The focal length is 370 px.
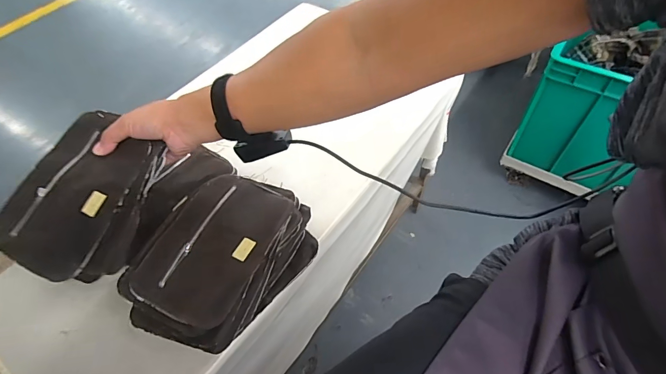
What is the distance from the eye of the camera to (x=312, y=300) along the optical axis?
0.64 m

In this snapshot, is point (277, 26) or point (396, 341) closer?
point (396, 341)

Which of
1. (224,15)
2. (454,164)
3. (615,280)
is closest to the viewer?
(615,280)

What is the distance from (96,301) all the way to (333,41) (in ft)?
1.44

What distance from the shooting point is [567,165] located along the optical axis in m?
1.12

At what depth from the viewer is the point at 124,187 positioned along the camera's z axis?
17.70 inches

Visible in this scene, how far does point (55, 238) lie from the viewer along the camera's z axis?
17.33 inches

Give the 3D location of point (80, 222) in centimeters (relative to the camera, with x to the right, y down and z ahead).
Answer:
(-29.9, 4.2, 44.3)

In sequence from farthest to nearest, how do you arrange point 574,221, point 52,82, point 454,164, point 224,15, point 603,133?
1. point 224,15
2. point 52,82
3. point 454,164
4. point 603,133
5. point 574,221

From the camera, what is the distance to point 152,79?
1886 mm

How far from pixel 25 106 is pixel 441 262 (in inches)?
74.89

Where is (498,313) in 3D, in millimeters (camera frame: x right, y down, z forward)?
(154, 118, 346)

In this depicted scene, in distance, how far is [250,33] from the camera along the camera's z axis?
1976 mm

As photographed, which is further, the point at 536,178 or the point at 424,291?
the point at 536,178

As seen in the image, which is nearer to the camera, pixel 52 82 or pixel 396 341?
pixel 396 341

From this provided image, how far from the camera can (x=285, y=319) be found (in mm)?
558

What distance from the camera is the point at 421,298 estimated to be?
102.9 centimetres

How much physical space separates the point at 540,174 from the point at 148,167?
3.743ft

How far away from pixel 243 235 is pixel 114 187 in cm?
16.4

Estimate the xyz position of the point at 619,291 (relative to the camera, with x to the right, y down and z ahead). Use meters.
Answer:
(0.251, 0.091, 0.327)

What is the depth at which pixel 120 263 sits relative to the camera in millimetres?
446

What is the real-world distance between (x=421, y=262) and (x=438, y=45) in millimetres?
942

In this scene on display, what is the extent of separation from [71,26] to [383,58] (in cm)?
221.1
